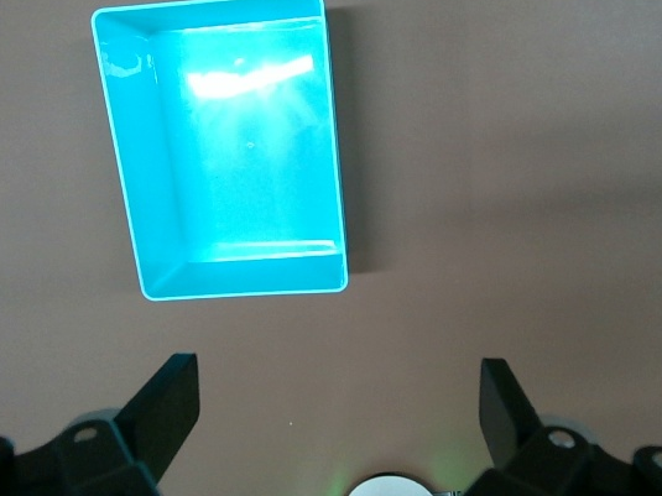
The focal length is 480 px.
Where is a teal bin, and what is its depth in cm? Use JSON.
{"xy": [215, 84], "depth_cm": 59.5}
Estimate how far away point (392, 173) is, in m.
0.609
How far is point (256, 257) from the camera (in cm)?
64.4
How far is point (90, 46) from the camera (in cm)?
58.8
